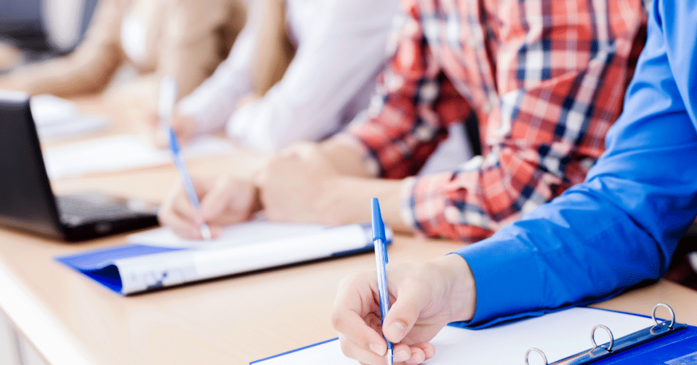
How wide does the hand have to open to take the blue shirt cuff? Use centimeters.
approximately 7.9 cm
Who is nearer to the camera, the blue shirt cuff or the laptop keyboard?
the blue shirt cuff
